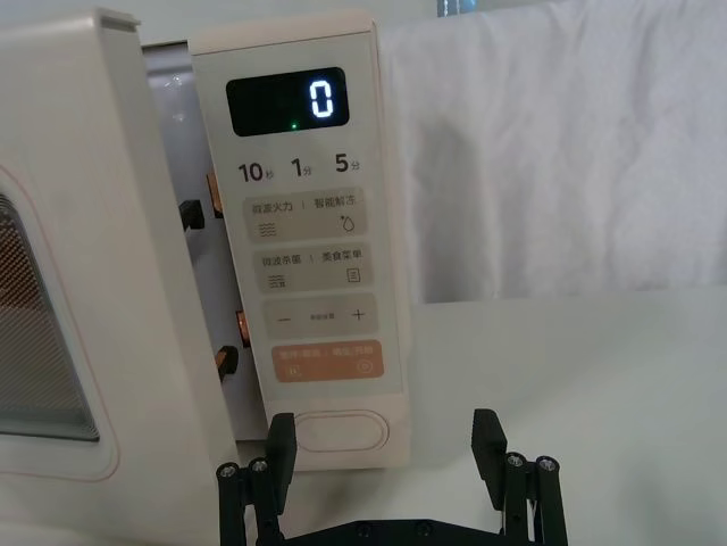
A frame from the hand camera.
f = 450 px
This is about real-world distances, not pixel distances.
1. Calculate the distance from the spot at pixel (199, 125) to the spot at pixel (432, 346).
0.287 metres
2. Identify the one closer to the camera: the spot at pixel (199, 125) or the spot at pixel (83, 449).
The spot at pixel (83, 449)
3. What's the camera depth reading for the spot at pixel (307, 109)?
0.194 metres
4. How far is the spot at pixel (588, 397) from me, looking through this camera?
0.325 metres
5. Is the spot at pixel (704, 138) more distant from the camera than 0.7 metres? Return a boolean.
False
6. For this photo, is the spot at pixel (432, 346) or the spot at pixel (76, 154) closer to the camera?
The spot at pixel (76, 154)
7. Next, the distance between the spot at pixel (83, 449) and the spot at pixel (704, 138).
0.626 metres
